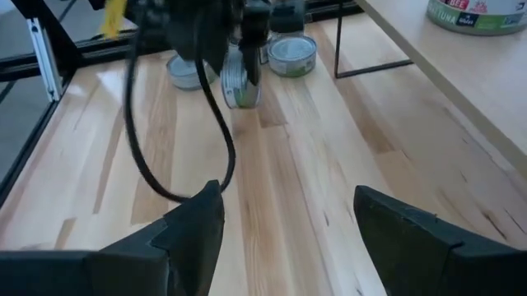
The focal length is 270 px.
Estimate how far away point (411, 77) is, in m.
0.431
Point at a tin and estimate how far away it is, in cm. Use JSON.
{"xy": [291, 52], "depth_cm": 45.9}
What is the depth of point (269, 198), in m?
0.318
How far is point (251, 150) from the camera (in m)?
0.369
